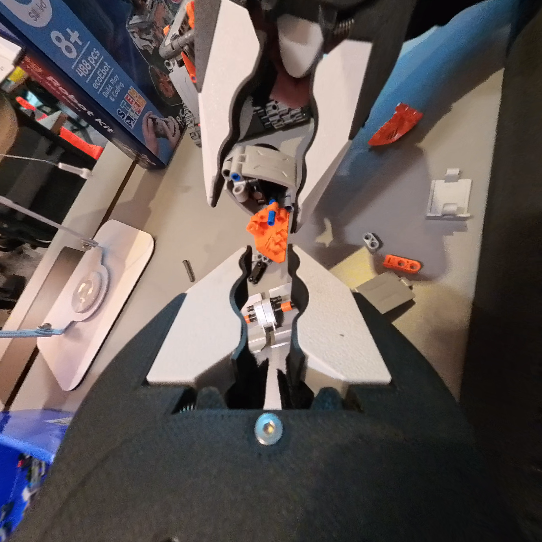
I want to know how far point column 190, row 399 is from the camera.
The camera is 2.5 inches from point column 190, row 399.
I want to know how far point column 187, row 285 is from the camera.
The camera is 10.3 inches from point column 187, row 285.
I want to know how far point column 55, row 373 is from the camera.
The camera is 12.1 inches from point column 55, row 373.
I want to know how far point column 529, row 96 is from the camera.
The camera is 6.1 inches from point column 529, row 96.
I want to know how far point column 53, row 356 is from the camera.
The camera is 12.8 inches from point column 53, row 356.
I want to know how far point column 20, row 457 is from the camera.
The camera is 11.1 inches from point column 20, row 457.
